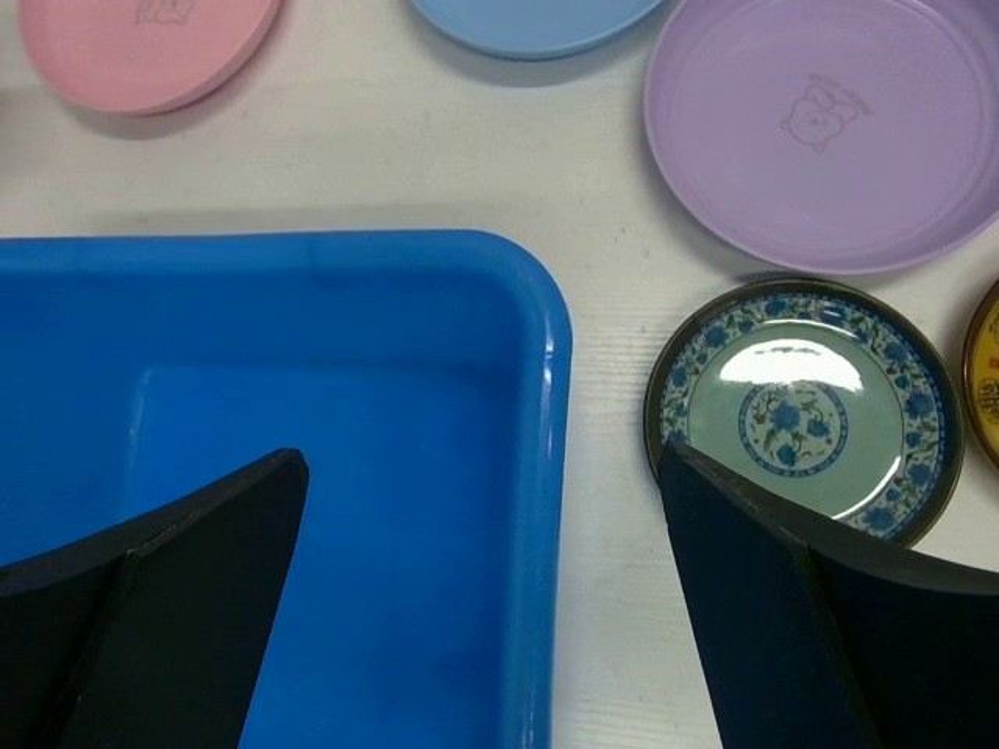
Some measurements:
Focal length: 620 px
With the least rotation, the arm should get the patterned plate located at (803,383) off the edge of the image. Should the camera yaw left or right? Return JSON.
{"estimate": "left"}
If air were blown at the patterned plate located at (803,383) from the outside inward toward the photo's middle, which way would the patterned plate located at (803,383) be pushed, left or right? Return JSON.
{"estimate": "left"}
